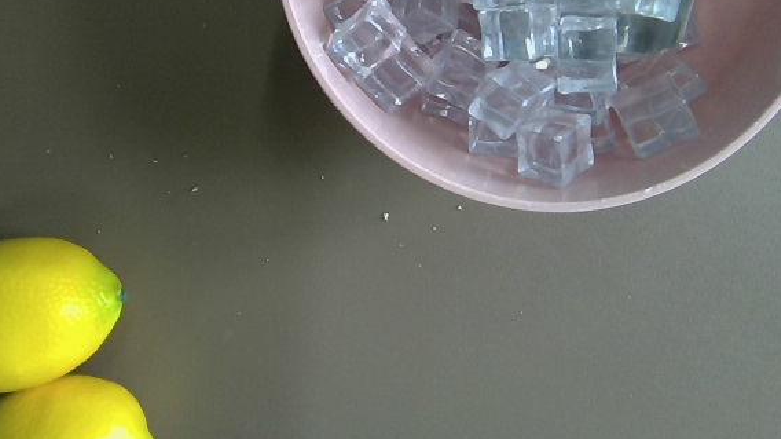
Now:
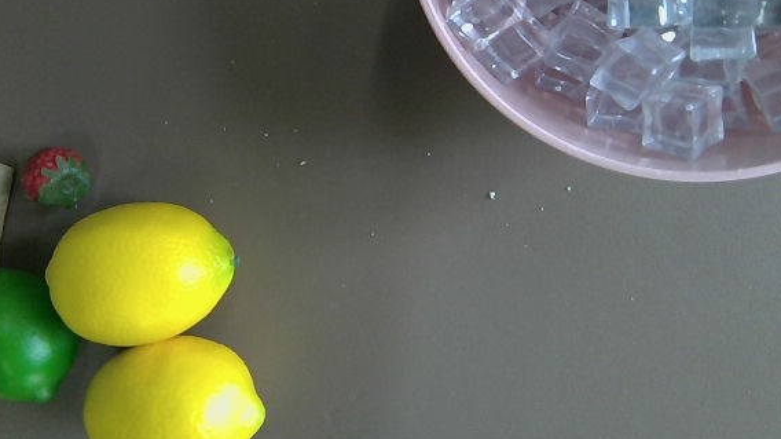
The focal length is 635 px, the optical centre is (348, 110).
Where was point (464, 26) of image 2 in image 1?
[346, 56]
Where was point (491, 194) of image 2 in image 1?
[385, 216]
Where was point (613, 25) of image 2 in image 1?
[487, 56]
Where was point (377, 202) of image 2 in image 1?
[272, 227]
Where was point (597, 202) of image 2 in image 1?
[487, 220]
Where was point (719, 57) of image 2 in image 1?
[584, 89]
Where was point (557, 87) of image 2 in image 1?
[443, 111]
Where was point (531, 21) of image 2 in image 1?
[413, 49]
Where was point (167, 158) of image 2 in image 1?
[50, 188]
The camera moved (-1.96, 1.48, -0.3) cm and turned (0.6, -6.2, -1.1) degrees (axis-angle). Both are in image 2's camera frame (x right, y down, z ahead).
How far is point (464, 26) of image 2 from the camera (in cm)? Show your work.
Same point in image 1: (346, 56)
Lens distortion: small
Corrected for the turn = (346, 56) rotated by (-0.6, 6.2, 1.1) degrees = (416, 63)
Shift in x = 416 - 464 = -48 px
Pixels from centre = 416 - 348 = 68 px
Depth = (focal length * move right - pixels from centre * move ahead) / shift = (635 * (-1.96) - 68 * (-0.3)) / (-48) = (-1244.6 - (-20.4)) / (-48) = -1224.2 / (-48) = 25.5 cm
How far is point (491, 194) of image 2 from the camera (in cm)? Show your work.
Same point in image 1: (385, 216)
Lens distortion: small
Corrected for the turn = (385, 216) rotated by (-0.6, 6.2, 1.1) degrees = (453, 226)
Shift in x = 453 - 491 = -38 px
Pixels from centre = 453 - 348 = 105 px
Depth = (focal length * move right - pixels from centre * move ahead) / shift = (635 * (-1.96) - 105 * (-0.3)) / (-38) = (-1244.6 - (-31.5)) / (-38) = -1213.1 / (-38) = 31.9 cm
